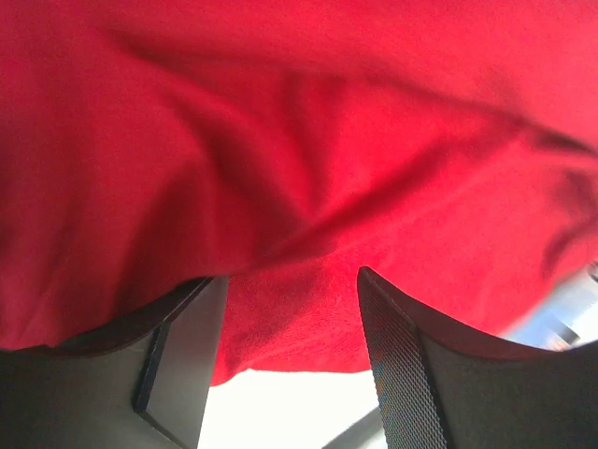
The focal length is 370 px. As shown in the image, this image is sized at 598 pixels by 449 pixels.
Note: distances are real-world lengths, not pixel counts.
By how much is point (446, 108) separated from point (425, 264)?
0.095 metres

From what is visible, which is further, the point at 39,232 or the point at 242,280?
the point at 242,280

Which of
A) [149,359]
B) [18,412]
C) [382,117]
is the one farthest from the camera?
[382,117]

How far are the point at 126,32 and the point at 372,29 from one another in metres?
0.076

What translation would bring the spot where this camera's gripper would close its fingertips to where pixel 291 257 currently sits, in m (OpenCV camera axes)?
(0.001, -0.005, 0.010)

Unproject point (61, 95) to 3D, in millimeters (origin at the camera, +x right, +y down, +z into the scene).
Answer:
(-58, -33, 92)

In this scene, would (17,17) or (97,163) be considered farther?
(97,163)

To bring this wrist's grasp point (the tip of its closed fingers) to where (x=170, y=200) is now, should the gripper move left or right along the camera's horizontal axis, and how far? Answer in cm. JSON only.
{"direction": "left", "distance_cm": 4.0}

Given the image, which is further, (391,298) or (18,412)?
(391,298)

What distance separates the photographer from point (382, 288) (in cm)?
11.3

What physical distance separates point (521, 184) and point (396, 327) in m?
0.180

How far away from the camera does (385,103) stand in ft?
0.471

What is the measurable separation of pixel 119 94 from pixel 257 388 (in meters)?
0.190

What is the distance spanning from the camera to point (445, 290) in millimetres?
242

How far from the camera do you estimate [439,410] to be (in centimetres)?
6.5

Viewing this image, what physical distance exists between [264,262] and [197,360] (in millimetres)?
56

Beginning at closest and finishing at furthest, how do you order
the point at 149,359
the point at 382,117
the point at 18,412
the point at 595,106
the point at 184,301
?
the point at 18,412, the point at 149,359, the point at 184,301, the point at 382,117, the point at 595,106

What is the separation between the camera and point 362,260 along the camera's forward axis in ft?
0.593

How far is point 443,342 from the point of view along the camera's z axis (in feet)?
0.235

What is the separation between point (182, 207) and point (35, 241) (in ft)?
0.146

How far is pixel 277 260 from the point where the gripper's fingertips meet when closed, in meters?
0.011

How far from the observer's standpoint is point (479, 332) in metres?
0.081

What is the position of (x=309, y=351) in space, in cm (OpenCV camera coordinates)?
(1.0, 6.7, 20.1)

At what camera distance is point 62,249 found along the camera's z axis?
11.4 cm

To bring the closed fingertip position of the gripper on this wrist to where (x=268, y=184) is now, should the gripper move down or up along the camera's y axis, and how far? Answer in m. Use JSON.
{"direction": "up", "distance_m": 0.034}

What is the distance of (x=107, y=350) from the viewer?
0.062 meters

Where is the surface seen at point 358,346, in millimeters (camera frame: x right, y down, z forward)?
(39, 69, 214)
